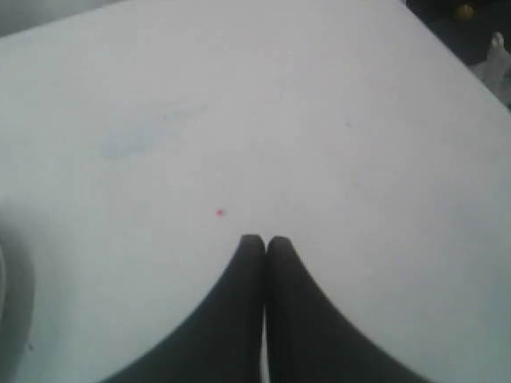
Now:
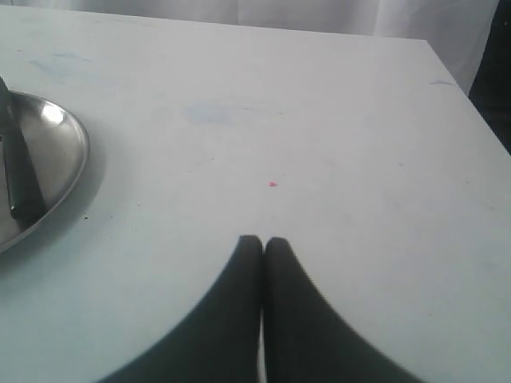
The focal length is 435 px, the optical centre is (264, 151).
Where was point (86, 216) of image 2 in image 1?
[31, 341]
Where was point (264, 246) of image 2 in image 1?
on the gripper
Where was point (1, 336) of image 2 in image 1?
out of view
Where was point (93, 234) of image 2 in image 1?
[44, 363]
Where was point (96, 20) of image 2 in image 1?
out of view
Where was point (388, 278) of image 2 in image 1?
[374, 295]
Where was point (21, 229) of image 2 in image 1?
out of view
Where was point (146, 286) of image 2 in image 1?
out of view
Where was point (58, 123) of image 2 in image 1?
out of view
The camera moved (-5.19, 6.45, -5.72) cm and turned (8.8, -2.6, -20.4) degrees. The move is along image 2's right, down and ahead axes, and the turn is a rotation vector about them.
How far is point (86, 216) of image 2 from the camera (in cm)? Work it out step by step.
Same point in image 1: (31, 341)
Lens distortion: small
Without the rotation = (31, 341) rotated by (-8.8, 2.6, 20.4) degrees = (-24, 322)
Shift in x = -24 − 86 = -110 px
Pixels from centre = -24 − 264 = -288 px
Depth = (focal length × move right − pixels from centre × move ahead) ÷ shift = (435 × (-5.19) − (-288) × (-5.72)) ÷ (-110) = (-2257.65 − 1647.36) ÷ (-110) = -3905.01 ÷ (-110) = 35.5 cm
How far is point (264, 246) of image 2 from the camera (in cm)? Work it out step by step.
Same point in image 1: it moves with the camera, so can't triangulate
Depth ≈ 9.9 cm
